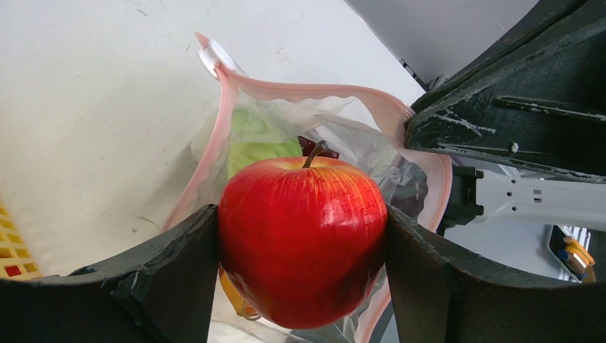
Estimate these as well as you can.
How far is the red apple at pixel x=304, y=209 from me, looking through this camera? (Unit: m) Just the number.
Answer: 0.107
